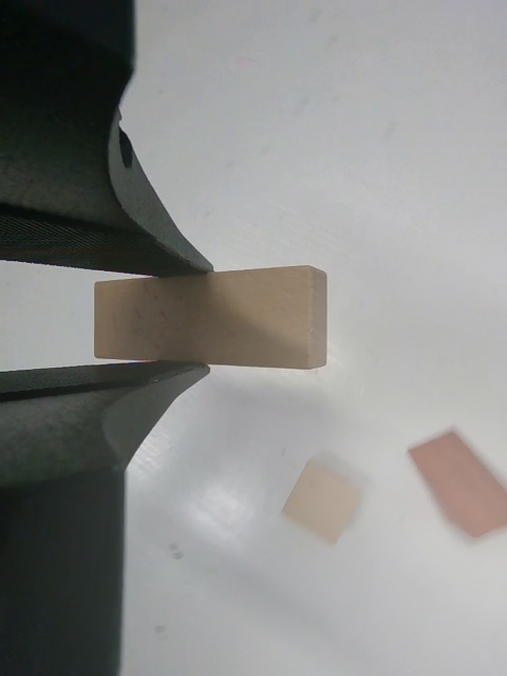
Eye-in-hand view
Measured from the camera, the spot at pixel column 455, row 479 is 8.0 inches away.
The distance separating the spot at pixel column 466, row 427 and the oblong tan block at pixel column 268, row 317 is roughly 6.2 inches.
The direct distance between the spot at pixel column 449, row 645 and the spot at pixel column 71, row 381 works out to 8.9 inches.
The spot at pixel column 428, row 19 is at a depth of 11.5 inches.
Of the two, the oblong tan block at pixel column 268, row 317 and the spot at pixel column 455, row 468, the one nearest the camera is the oblong tan block at pixel column 268, row 317.
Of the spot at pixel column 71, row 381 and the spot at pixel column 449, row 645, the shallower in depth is the spot at pixel column 71, row 381.
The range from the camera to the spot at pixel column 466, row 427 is 8.8 inches.
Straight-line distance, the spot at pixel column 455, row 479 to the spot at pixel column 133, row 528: 7.1 inches.
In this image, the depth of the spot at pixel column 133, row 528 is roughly 9.5 inches.
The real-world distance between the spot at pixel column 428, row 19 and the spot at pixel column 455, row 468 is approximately 12.0 inches.
